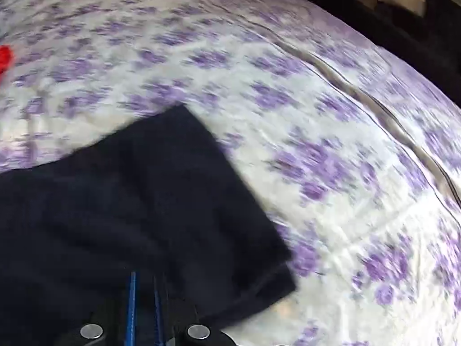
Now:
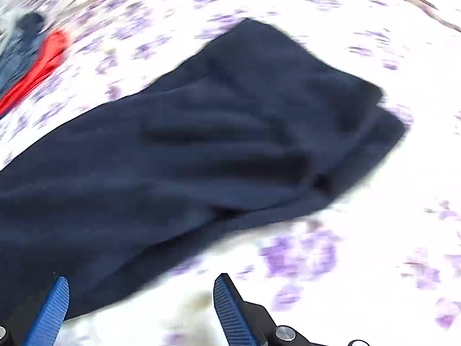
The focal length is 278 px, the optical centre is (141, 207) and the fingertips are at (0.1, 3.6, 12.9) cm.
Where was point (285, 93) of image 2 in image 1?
[188, 220]
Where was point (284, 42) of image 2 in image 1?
[205, 148]
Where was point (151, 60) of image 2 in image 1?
[74, 121]
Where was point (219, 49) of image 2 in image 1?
[140, 139]
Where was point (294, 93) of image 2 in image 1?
[198, 222]
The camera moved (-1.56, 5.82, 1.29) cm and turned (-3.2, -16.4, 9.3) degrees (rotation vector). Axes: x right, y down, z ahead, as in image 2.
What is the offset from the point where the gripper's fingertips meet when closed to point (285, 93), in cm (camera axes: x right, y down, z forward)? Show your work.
In image 1: (188, 220)
Lens distortion: too large to triangulate
Depth by eye: about 14.5 cm
Right of the camera: about 8.9 cm
Down from the camera: about -7.0 cm
From the fingertips = (right, down, depth) - fingertips = (8.9, -7.0, 14.5) - (0.1, 3.6, 12.9) = (8.8, -10.6, 1.6) cm
Between the fingers? no
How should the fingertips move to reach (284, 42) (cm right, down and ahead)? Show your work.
In image 1: (205, 148)
Lens distortion: too large to triangulate
Depth by eye: about 15.6 cm
Right of the camera: about 10.4 cm
Down from the camera: about -12.0 cm
From the fingertips = (right, down, depth) - fingertips = (10.4, -12.0, 15.6) - (0.1, 3.6, 12.9) = (10.3, -15.6, 2.7) cm
Between the fingers? no
